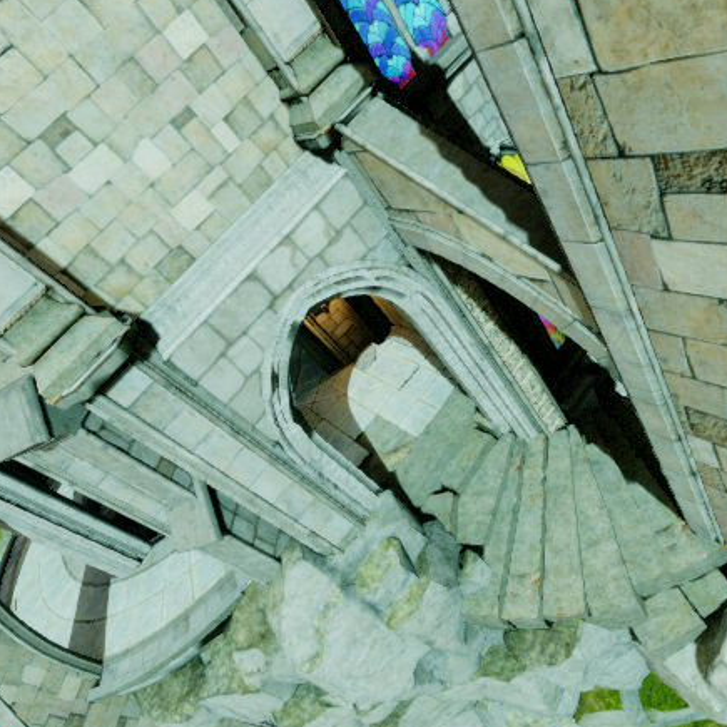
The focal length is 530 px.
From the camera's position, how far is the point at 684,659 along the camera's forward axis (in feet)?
26.9

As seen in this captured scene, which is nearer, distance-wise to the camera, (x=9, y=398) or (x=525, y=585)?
(x=9, y=398)

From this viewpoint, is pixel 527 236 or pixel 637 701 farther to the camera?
pixel 637 701

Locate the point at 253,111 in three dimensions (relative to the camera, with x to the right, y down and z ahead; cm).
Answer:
(-127, -301, 680)

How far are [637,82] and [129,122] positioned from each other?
5.16 meters

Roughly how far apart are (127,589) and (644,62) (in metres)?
15.5

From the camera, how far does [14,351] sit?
571cm

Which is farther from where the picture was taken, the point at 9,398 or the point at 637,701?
the point at 637,701

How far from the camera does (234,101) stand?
667cm

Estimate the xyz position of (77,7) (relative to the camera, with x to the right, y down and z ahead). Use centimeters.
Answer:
(-273, -345, 577)

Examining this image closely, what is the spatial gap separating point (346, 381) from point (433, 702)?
305 inches

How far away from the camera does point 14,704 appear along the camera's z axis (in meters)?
11.3

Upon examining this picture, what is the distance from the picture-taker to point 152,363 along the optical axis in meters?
6.47

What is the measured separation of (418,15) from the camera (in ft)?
35.3

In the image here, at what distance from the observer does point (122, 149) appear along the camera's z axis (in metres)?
6.24

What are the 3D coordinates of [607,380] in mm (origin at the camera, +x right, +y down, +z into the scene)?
(5464, 386, 11336)

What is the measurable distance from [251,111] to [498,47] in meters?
3.81

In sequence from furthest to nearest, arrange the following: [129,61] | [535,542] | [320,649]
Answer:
1. [535,542]
2. [320,649]
3. [129,61]

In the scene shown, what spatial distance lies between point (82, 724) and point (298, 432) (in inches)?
382

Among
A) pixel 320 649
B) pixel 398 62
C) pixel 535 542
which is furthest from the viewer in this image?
pixel 398 62

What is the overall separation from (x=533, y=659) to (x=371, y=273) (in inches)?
273

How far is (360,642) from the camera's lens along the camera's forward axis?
828 cm

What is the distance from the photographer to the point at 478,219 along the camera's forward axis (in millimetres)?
5860
